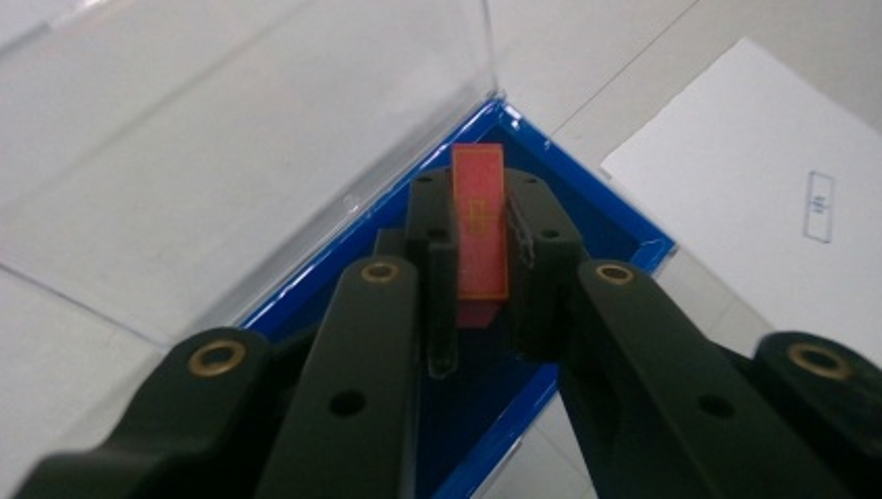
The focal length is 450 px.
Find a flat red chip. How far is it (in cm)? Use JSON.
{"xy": [479, 238], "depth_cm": 10.4}
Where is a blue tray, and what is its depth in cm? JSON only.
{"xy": [612, 223], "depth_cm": 15.4}
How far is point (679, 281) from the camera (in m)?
0.165
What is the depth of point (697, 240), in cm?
17.0
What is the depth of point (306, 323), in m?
0.140
